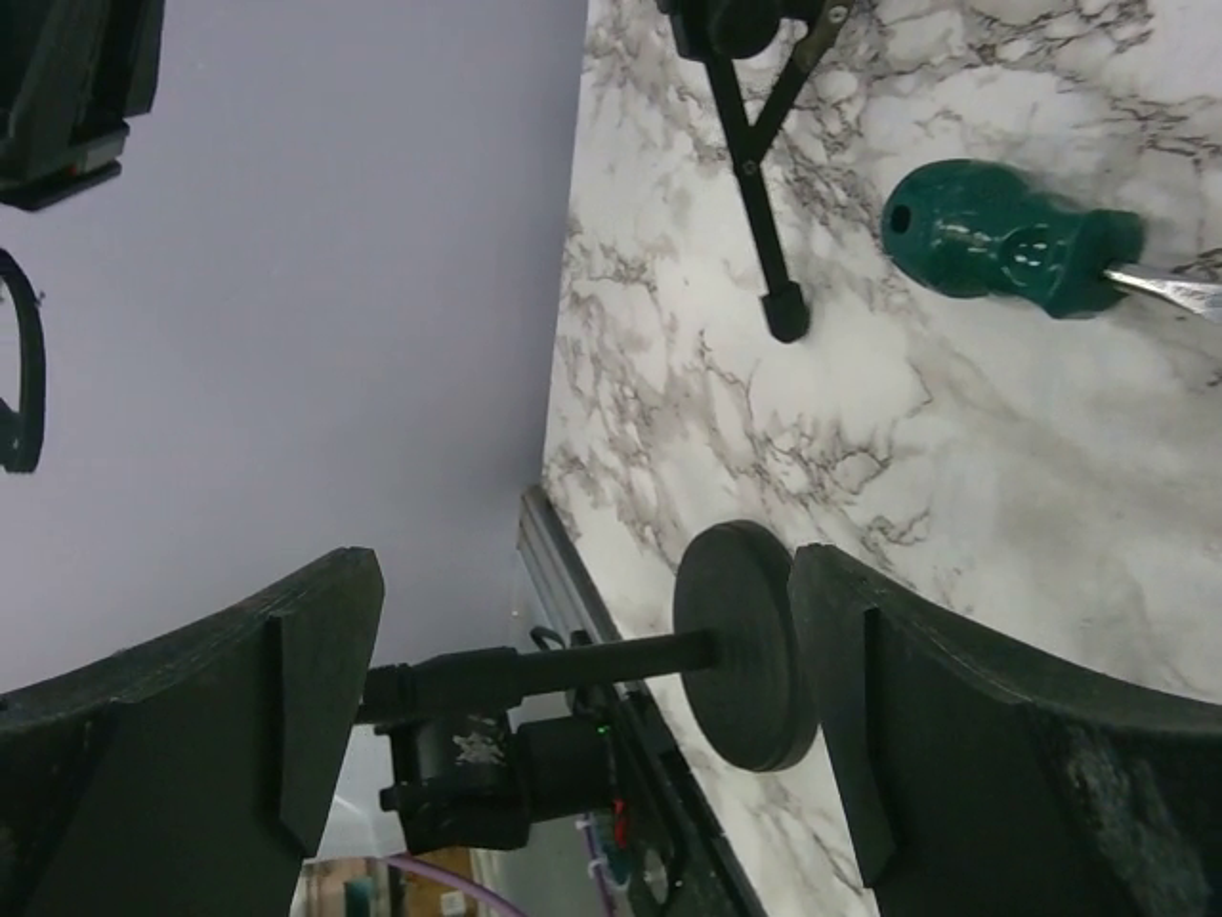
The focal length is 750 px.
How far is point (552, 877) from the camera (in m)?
0.67
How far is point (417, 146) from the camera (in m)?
0.56
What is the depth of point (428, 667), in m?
0.29
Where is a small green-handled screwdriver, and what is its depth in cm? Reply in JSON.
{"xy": [969, 224], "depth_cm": 18.0}
